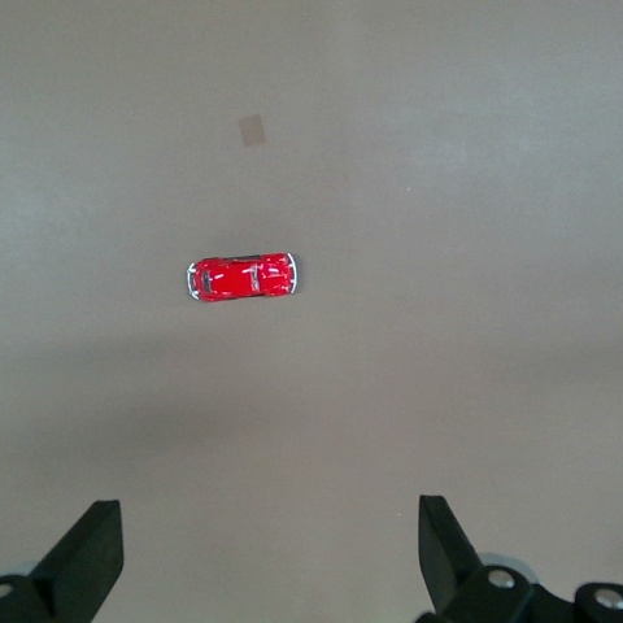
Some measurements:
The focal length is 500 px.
Q: The car at (216, 279) is the target. How far do I shift sideways and vertically to align (millimetres)?
A: 83 millimetres to the left, 69 millimetres up
Q: How much further along its pointing direction must the tool tip go to reach the level of the car at (216, 279) (millimetres)?
A: around 365 millimetres
